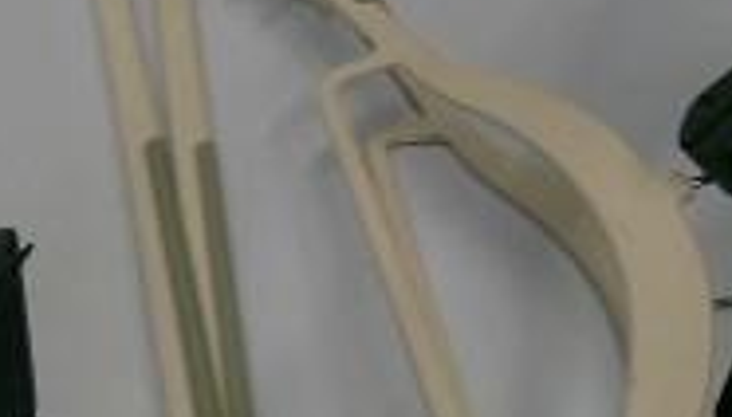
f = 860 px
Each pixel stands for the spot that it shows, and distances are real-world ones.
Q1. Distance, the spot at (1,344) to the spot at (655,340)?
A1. It comes to 15.0 cm.

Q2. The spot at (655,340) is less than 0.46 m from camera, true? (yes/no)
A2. Yes

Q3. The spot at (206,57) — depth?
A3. Close to 28.2 cm.

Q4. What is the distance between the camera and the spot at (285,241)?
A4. 23.5 cm or so.

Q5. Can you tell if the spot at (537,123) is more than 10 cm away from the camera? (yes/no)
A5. Yes

